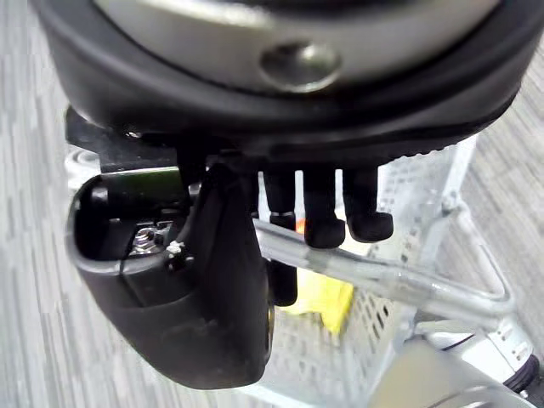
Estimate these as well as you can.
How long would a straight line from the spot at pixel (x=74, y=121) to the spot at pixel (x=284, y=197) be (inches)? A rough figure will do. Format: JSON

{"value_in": 3}

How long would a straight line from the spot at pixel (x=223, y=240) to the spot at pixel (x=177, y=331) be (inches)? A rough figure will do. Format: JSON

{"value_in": 1}

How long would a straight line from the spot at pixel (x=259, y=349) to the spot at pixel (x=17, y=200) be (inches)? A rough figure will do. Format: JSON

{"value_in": 46}

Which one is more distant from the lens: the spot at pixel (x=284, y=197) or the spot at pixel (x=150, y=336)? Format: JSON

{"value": "spot at pixel (x=284, y=197)"}

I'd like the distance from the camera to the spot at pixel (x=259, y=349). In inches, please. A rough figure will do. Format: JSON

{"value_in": 3}

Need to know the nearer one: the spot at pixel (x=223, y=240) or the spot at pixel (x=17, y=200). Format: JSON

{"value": "spot at pixel (x=223, y=240)"}

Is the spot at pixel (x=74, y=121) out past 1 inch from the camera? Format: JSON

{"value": true}

